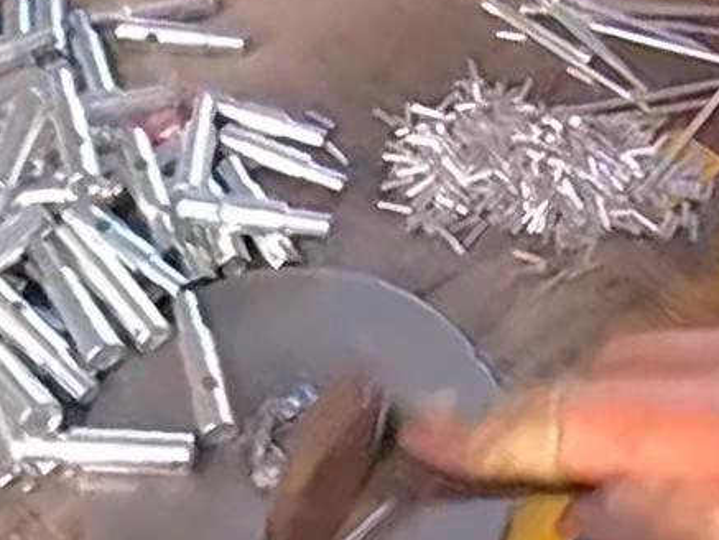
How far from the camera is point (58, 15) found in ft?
1.401

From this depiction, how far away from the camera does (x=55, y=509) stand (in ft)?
1.020

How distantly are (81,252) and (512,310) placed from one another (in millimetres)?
146

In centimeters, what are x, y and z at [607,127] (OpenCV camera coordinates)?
(9.5, -5.5, 40.3)

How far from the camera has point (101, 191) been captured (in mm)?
358

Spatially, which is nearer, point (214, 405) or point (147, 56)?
point (214, 405)

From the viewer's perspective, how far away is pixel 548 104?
0.413 meters

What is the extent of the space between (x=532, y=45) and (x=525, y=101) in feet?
0.135

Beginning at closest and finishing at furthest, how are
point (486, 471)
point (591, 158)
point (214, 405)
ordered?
1. point (486, 471)
2. point (214, 405)
3. point (591, 158)

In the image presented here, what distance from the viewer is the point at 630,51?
437mm

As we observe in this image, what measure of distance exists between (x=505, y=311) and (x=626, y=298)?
0.142 ft

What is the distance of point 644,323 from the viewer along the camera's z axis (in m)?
0.363

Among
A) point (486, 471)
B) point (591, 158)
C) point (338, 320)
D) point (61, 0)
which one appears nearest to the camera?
point (486, 471)

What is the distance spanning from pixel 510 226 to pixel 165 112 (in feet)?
0.447

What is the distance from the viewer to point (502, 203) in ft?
1.249

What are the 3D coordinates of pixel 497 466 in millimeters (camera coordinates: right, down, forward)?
(31, 44, 238)

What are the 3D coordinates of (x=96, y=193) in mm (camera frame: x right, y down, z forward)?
(-89, -26, 358)

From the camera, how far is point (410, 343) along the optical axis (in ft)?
1.133

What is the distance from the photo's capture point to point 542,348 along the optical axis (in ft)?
1.163

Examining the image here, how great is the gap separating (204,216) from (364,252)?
0.058 meters

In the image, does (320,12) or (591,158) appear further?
(320,12)

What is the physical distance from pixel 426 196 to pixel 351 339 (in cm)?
6.8

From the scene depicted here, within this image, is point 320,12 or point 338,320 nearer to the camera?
point 338,320
